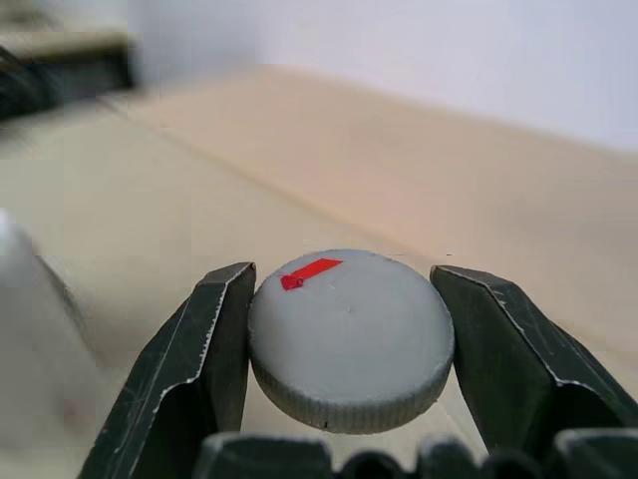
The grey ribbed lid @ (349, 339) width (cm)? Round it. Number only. 4
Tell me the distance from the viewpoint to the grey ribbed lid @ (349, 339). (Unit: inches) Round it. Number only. 3
